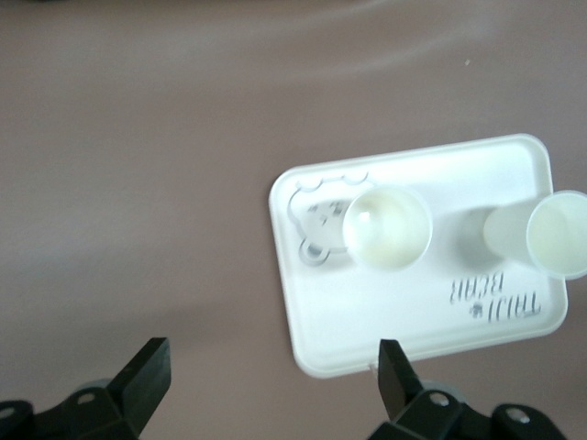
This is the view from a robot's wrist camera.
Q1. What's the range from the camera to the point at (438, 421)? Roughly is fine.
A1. Approx. 10 centimetres.

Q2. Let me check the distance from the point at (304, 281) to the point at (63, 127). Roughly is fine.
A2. Approx. 29 centimetres.

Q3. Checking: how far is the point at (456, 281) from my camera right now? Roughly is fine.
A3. Approx. 39 centimetres.

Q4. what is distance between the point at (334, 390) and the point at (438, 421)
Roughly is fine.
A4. Approx. 32 centimetres.

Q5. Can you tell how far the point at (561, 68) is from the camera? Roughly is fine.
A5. Approx. 40 centimetres.

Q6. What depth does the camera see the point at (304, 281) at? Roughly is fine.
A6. Approx. 38 centimetres.

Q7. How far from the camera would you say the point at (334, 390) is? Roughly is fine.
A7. Approx. 39 centimetres.

